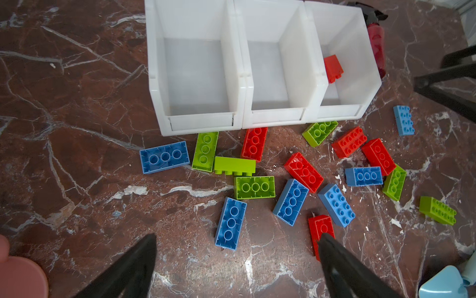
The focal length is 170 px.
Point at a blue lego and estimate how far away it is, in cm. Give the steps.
Position in the image: (339, 210)
Endpoints: (328, 211), (345, 200)
Size in pixels = sqrt((345 - 328)^2 + (211 - 200)^2) = 20 px
True size ≈ 3.6 cm
Distance = focal length * true size / size in pixels = 170 * 3.6 / 20 = 30.6 cm
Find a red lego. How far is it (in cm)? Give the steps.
Position in the image: (374, 149)
Endpoints: (369, 141), (389, 174)
Size in pixels = sqrt((389 - 369)^2 + (174 - 141)^2) = 39 px
True size ≈ 7.2 cm
Distance = focal length * true size / size in pixels = 170 * 7.2 / 39 = 31.4 cm
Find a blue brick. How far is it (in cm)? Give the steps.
Position in the image: (288, 206)
Endpoints: (280, 196), (301, 206)
Size in pixels = sqrt((301 - 280)^2 + (206 - 196)^2) = 23 px
True size ≈ 4.0 cm
Distance = focal length * true size / size in pixels = 170 * 4.0 / 23 = 29.6 cm
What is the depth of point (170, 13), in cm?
25.6
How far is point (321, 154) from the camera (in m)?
0.327
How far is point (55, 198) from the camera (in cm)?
22.4
